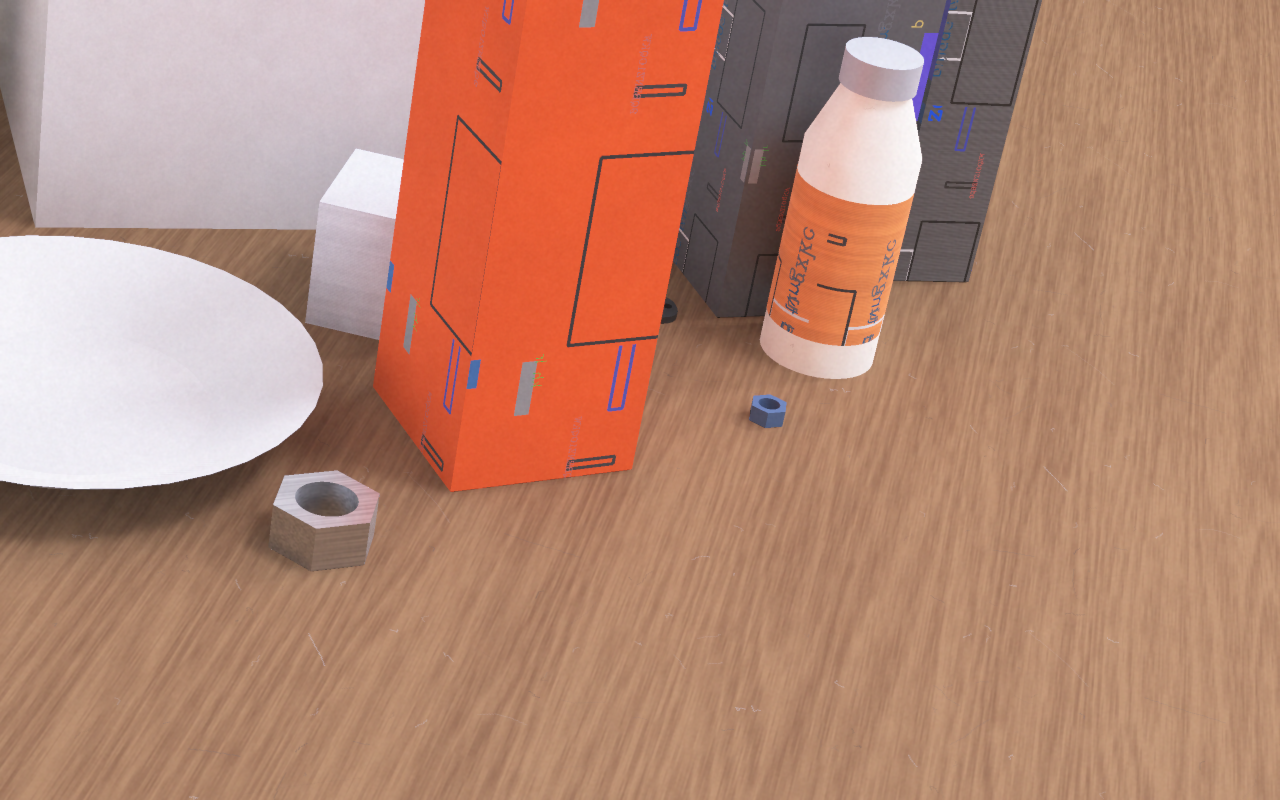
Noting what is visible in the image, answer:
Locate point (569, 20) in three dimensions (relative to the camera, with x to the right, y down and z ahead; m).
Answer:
(-0.022, -0.120, 0.816)

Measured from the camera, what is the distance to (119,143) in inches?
39.53

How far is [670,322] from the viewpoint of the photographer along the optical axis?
1.03 metres

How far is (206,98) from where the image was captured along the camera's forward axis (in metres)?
1.00

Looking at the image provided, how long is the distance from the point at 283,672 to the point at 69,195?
0.29 m

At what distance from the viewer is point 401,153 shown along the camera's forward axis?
1.04 metres

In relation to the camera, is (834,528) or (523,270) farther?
(834,528)

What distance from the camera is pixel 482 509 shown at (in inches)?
35.04

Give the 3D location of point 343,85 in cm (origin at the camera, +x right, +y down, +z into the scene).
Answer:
(-11.7, -12.4, 102.0)

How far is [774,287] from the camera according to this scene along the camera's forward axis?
3.328 feet

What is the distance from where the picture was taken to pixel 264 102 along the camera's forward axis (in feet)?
3.33

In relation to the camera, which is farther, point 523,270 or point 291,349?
point 291,349

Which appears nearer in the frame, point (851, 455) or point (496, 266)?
point (496, 266)

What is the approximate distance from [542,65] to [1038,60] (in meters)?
0.59

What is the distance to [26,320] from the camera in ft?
3.07

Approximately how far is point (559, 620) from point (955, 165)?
1.084 feet

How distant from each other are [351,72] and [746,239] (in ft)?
0.56
